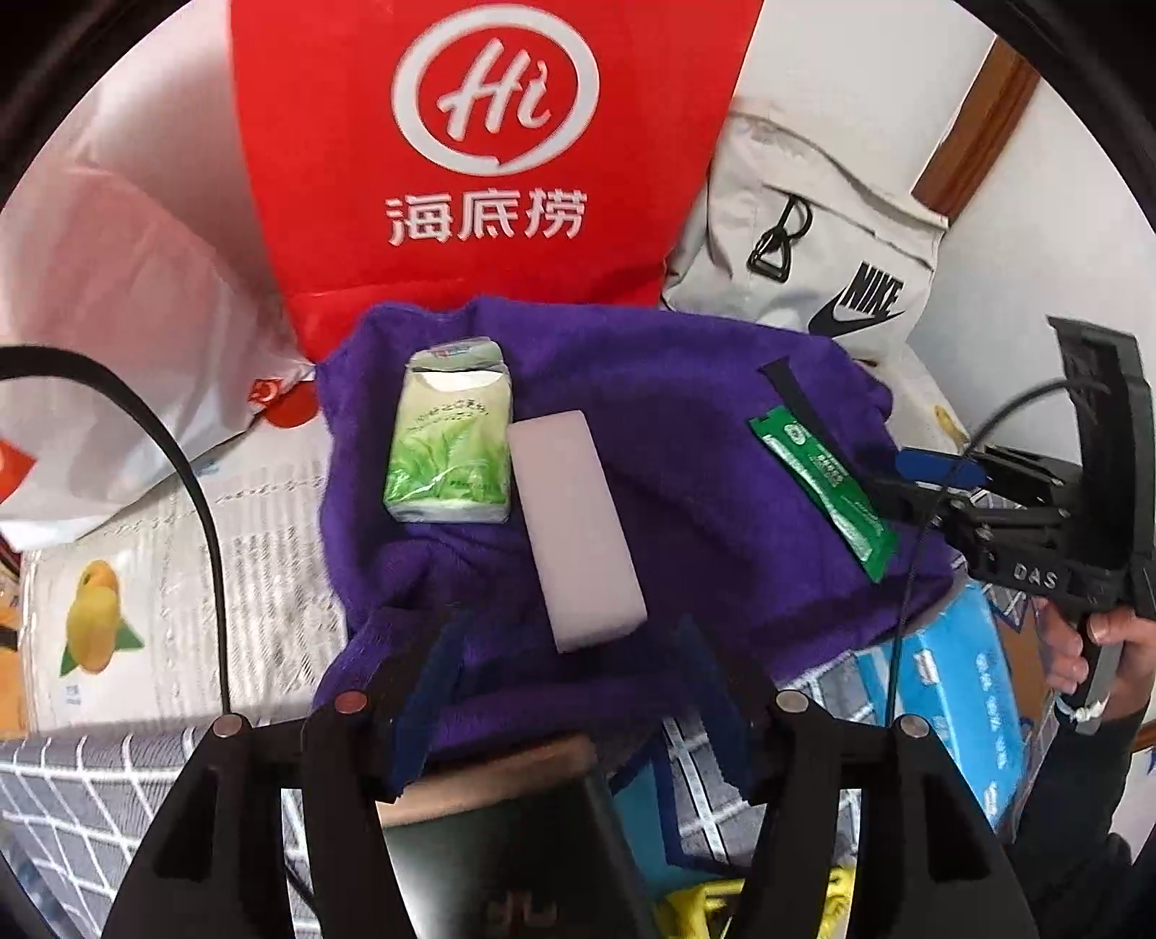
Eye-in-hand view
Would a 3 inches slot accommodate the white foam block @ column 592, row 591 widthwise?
yes
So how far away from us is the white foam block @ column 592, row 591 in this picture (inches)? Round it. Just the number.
5
